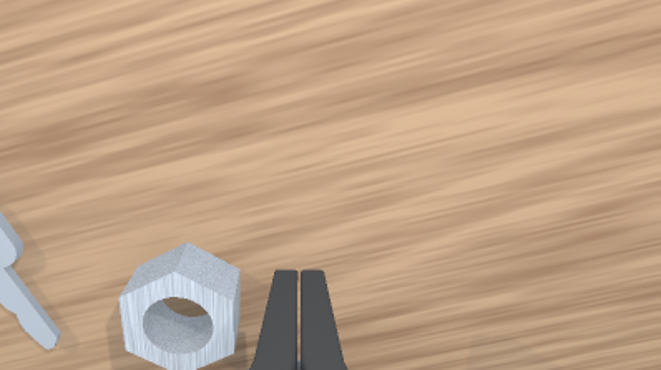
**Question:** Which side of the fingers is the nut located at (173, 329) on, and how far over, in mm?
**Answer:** 40 millimeters to the left

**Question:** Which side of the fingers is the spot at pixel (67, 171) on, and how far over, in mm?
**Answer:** 67 millimeters to the left

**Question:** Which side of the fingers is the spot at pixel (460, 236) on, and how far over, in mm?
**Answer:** 50 millimeters to the right

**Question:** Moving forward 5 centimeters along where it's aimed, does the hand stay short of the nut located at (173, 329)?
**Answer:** No

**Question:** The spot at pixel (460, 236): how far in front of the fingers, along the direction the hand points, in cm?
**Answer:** 3.4 centimeters

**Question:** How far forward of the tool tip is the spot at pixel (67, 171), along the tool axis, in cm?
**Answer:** 3.1 centimeters

